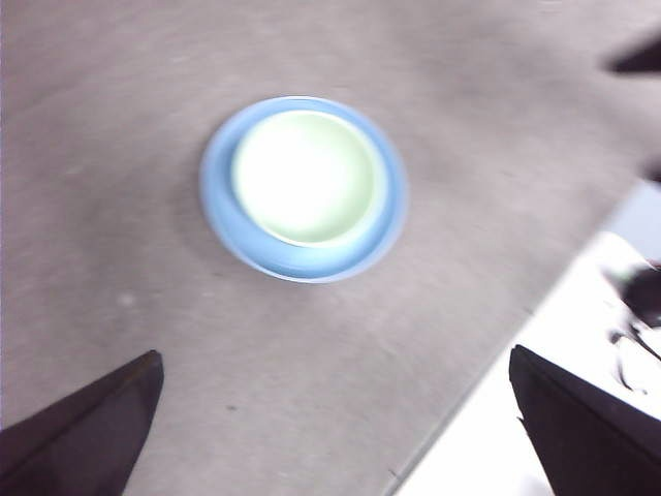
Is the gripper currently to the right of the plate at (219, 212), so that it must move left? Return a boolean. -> True
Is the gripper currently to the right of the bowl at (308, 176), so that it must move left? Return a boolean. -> True
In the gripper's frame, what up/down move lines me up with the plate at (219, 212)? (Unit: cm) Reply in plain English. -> The up/down move of the end effector in its own frame that lines it up with the plate at (219, 212) is 5.5 cm down.
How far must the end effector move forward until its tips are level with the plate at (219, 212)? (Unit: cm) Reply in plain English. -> The along-axis distance from the fingertips to the plate at (219, 212) works out to 33.2 cm.
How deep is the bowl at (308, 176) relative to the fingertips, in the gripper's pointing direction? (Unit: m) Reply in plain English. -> The forward offset of the bowl at (308, 176) from the gripper's fingertips along the tool axis is 0.388 m.
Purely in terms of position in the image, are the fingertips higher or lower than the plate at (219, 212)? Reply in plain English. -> The fingertips are lower in the image.
